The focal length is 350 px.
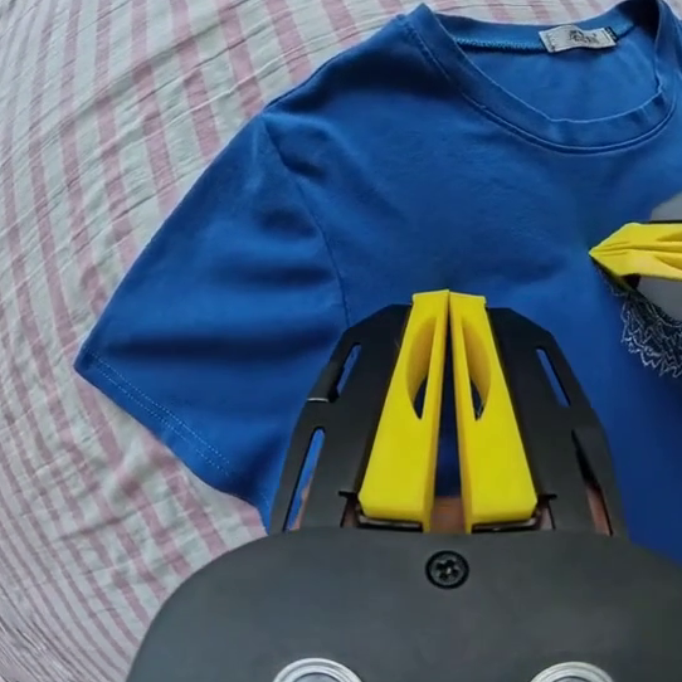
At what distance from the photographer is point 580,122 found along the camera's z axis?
0.165 meters

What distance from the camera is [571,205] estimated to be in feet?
0.564

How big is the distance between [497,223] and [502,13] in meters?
0.177

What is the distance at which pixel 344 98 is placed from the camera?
181mm

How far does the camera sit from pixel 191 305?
0.645 feet

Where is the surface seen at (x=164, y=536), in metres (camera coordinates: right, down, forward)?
(-0.132, 0.138, 0.223)

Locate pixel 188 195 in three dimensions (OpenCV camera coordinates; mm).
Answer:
(-96, -83, 198)

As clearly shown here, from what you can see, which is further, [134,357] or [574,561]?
[134,357]

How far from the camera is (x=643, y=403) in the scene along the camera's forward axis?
171 mm

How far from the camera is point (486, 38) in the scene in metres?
0.168

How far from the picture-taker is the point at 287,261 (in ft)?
0.617

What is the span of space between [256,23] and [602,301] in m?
0.311

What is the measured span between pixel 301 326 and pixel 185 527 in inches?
6.54

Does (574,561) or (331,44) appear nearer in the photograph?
(574,561)

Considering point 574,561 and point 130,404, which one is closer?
point 574,561

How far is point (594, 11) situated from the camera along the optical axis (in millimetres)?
160

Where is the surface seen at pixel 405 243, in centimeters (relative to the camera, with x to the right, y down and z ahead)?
(3.4, -5.3, 18.4)

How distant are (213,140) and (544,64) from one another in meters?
0.233

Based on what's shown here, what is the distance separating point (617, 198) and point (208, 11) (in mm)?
338

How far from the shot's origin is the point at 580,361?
0.175 meters

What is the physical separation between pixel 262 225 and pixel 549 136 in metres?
0.183
